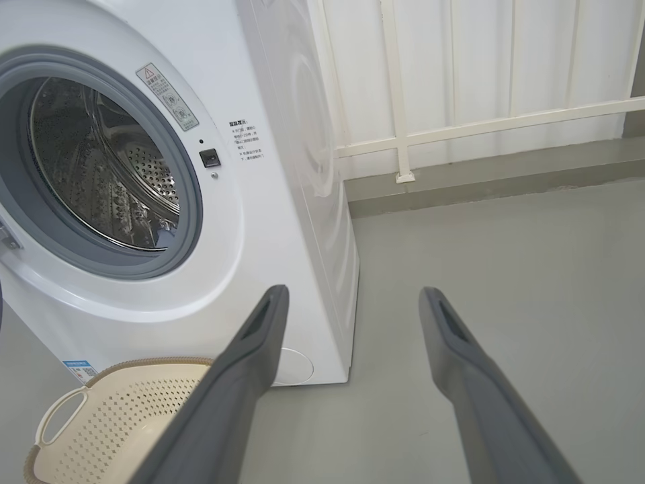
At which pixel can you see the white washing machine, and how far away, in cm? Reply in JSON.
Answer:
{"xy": [290, 222], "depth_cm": 42.5}

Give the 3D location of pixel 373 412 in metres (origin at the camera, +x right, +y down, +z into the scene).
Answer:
(0.085, 0.281, 0.534)

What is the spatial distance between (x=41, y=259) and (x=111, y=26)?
0.40 meters

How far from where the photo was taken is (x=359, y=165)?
47.22 inches

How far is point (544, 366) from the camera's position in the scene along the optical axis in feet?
1.70

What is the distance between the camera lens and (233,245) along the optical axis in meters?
0.47

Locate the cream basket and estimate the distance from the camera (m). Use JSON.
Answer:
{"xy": [109, 423], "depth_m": 0.595}

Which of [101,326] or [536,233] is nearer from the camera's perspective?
[101,326]

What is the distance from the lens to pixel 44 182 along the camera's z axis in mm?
540

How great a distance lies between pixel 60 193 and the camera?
0.56 m

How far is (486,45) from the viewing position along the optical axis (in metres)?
0.97

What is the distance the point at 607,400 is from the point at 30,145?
941 millimetres

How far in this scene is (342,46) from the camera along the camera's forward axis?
101.5cm

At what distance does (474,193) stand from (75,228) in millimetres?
1072

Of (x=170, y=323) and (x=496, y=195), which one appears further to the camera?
(x=496, y=195)

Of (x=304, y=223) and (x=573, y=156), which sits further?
(x=573, y=156)

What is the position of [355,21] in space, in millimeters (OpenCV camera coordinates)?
(100, -673, 980)

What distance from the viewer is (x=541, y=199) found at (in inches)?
40.06

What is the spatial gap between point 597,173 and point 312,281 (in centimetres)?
108.5
